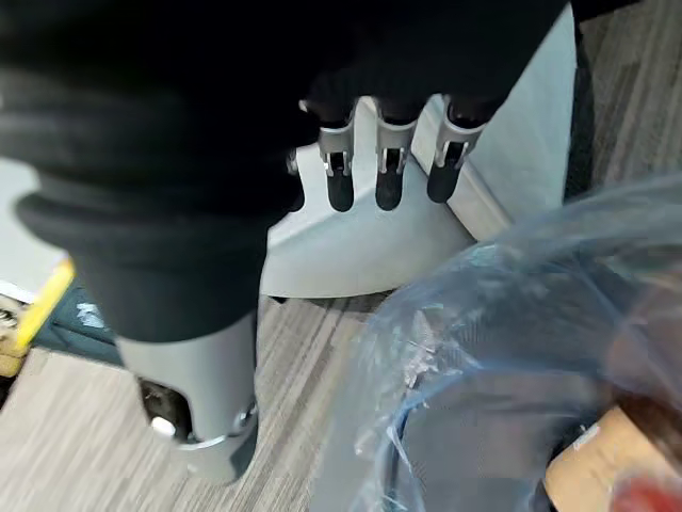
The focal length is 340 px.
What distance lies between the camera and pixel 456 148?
0.433ft

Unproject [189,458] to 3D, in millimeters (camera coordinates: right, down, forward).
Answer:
(-32, 44, 79)

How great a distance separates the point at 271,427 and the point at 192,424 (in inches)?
23.67

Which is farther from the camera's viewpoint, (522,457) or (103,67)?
(522,457)

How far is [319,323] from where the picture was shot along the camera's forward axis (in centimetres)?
66.3

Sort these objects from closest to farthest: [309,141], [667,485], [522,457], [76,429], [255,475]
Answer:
[309,141]
[667,485]
[522,457]
[255,475]
[76,429]

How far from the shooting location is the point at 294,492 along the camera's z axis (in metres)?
0.514

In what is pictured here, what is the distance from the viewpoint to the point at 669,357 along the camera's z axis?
0.133 meters

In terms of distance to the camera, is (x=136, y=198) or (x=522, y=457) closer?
(x=136, y=198)

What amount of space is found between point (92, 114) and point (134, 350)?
0.123ft

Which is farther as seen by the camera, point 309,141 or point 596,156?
point 596,156

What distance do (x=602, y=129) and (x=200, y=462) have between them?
0.616 m

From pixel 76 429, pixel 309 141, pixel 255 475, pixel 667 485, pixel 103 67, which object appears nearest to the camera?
pixel 103 67

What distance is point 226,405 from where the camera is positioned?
7.2cm

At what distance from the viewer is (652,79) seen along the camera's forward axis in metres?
0.457

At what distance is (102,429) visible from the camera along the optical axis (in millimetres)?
1011

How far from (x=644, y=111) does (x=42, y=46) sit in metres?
0.640

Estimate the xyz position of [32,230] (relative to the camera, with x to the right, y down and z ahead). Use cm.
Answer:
(-4.2, -0.6, 4.8)

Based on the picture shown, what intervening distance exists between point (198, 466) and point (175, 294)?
5.3cm

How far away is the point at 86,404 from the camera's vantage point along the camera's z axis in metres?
1.184

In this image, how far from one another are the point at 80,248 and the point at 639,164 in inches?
22.53

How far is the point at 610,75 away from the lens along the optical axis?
1.651 feet

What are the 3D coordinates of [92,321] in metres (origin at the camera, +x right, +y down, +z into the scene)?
(-0.706, 0.157, 1.021)
